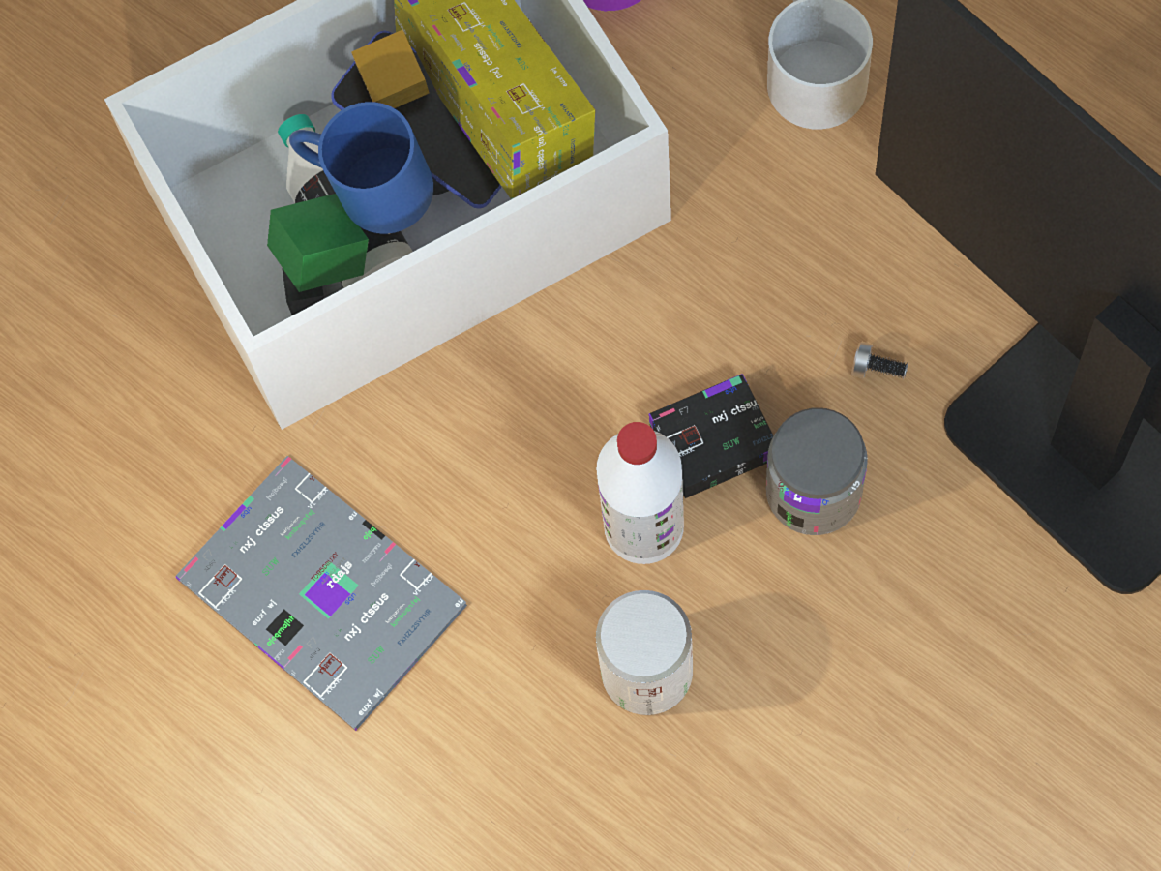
In the actual world, the spot at (285, 220) is how far from the bolt seen at (875, 363) (feet)? Digits only.
1.6
Say how far the box seen at (501, 87) is from the book seen at (321, 592). Measure in feet. Digits only.
1.4
How far would I have to move to get from the spot at (809, 864) to the block seen at (391, 71) in a straight line (feet)? Digits only.
2.4
The spot at (544, 156) to the spot at (730, 488), how far (feet)? Digits only.
1.0
Quick one: depth of the bolt seen at (875, 363) (feet)? Digits only.
7.1
Please tell me the depth of the block seen at (391, 71) as seen from the camera. Measure in feet. Digits only.
6.9
Let me know the depth of the book seen at (321, 592). Measure in feet. Digits only.
6.9
